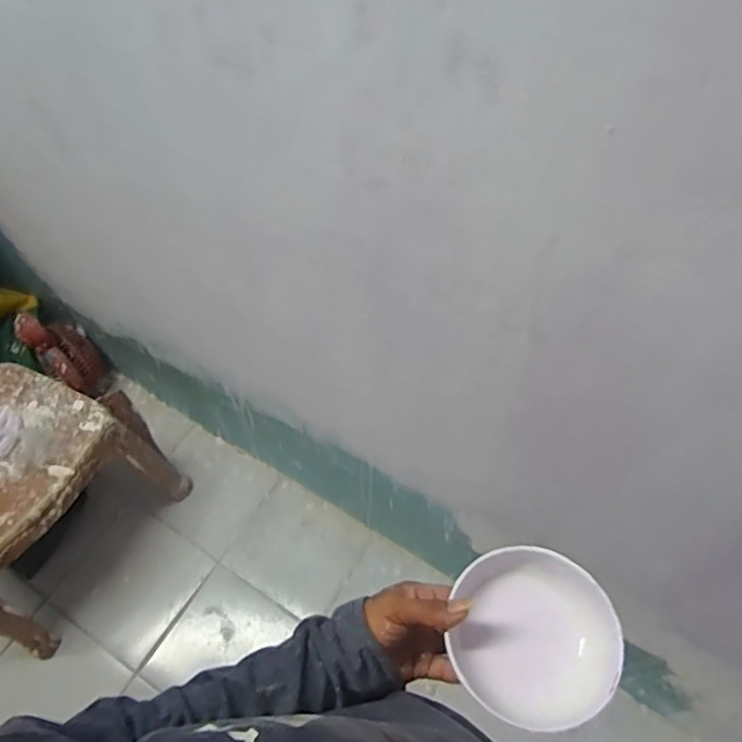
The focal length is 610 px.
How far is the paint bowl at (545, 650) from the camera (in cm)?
52.2
